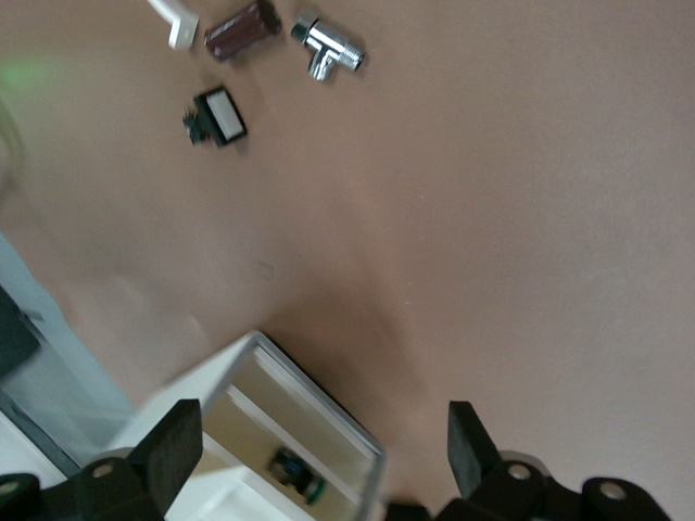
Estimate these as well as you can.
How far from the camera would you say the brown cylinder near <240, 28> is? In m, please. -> 0.337 m or so.
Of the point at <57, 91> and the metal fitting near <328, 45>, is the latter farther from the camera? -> no
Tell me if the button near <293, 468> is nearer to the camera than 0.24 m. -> no
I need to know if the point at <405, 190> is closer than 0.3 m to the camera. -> no
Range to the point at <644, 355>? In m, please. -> It's 0.395 m away.
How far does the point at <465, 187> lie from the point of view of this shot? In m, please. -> The depth is 0.368 m.
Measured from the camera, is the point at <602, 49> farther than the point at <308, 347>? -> no
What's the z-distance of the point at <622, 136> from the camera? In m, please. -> It's 0.304 m away.
